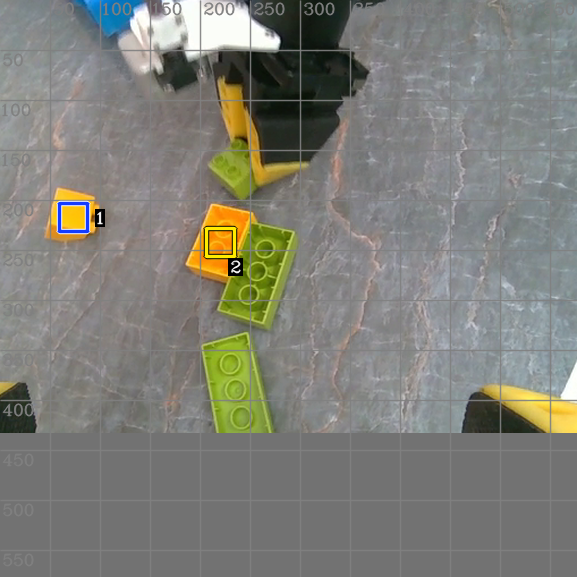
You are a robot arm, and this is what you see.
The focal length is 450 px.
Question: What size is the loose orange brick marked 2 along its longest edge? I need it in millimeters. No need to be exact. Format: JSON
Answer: {"result_mm": 52}

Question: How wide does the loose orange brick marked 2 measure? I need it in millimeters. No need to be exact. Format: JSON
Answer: {"result_mm": 30}

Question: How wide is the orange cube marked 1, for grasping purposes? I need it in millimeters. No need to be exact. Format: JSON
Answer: {"result_mm": 34}

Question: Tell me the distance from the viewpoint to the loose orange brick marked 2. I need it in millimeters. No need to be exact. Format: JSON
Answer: {"result_mm": 300}

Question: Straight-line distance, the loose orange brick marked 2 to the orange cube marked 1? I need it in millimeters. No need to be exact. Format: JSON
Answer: {"result_mm": 124}

